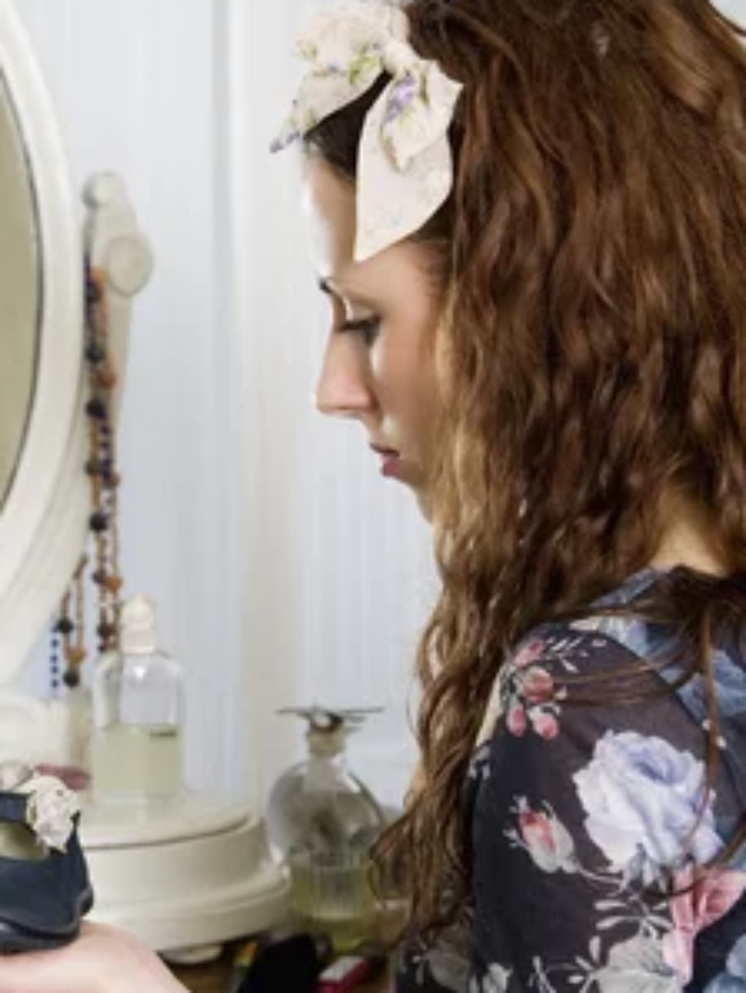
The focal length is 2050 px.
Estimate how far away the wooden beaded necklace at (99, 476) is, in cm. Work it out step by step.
Opposite edges: (101, 268), (63, 689)
Physical size ~ 36.5 cm
Apparent size = sqrt((101 - 63)**2 + (689 - 268)**2) = 423 px
Depth = focal length * physical size / apparent size = 2050 * 36.5 / 423 = 176.9 cm
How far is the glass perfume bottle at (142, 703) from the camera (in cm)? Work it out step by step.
Opposite edges: (137, 596), (137, 810)
Physical size ~ 17.7 cm
Apparent size = 810 - 596 = 214 px
Depth = focal length * physical size / apparent size = 2050 * 17.7 / 214 = 169.6 cm
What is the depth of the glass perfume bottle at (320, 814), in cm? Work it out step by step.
Opposite edges: (329, 707), (329, 948)
Physical size ~ 19.7 cm
Apparent size = 948 - 707 = 241 px
Depth = focal length * physical size / apparent size = 2050 * 19.7 / 241 = 167.6 cm
